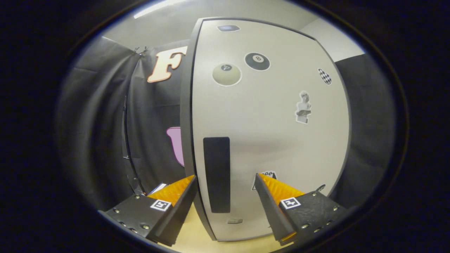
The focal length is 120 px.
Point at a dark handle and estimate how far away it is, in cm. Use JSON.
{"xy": [217, 175], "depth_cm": 14.6}
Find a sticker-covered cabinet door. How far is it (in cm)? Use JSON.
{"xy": [270, 134], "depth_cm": 15.2}
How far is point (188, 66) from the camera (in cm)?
14.5
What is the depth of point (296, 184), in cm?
16.1
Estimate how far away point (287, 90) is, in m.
0.151
